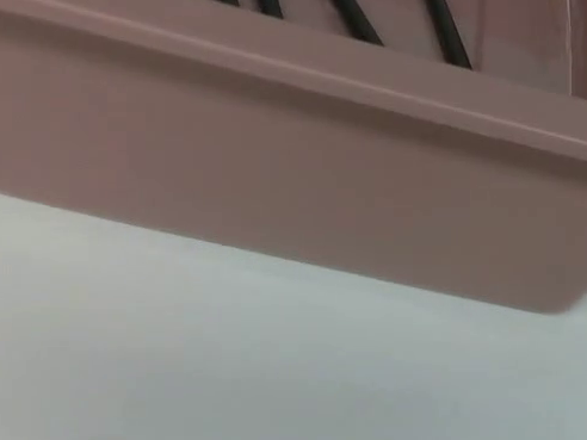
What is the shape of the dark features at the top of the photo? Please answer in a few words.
Narrow, slanted strips

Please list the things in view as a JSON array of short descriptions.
["pinkish-brown container-like object", "dark bars or slots", "pale surface"]

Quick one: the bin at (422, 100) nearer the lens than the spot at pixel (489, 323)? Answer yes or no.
Yes.

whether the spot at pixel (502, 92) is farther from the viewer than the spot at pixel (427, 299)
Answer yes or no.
No.

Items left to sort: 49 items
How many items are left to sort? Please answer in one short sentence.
There are 49 items left to sort.

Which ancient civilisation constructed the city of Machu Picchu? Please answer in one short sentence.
Machu Picchu was constructed by the Inca civilisation.

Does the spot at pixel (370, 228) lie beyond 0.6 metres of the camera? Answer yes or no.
No.

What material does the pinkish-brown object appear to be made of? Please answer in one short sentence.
It appears to be made of smooth plastic.

